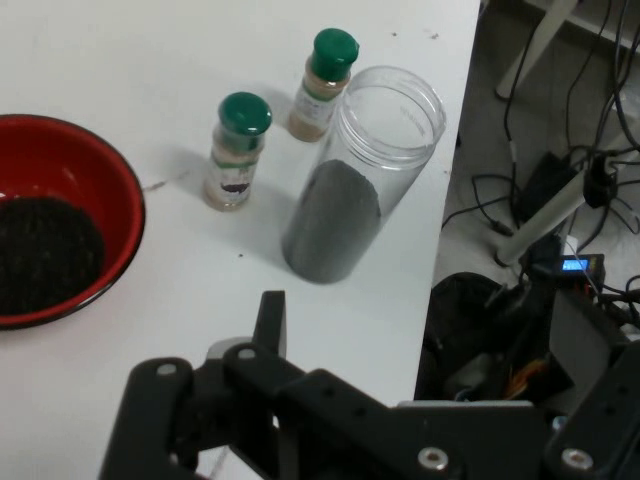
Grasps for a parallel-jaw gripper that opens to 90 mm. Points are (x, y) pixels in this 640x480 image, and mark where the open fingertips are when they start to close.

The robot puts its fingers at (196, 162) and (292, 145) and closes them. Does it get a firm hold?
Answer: No

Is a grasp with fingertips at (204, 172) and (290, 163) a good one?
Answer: No

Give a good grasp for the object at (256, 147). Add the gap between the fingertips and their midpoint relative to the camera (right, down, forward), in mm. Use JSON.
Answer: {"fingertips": [[190, 147], [285, 130]], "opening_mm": 73, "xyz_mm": [-58, -73, 438]}

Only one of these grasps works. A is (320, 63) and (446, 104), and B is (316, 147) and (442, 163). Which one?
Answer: B

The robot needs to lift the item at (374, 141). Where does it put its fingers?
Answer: [[318, 107], [440, 173]]

